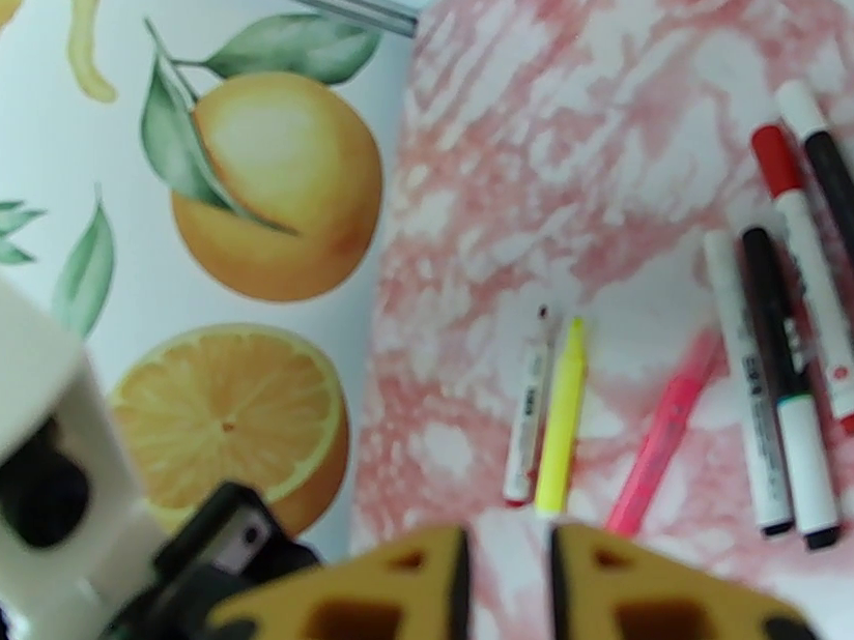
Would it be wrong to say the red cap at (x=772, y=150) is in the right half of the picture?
no
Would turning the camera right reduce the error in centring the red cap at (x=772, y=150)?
yes
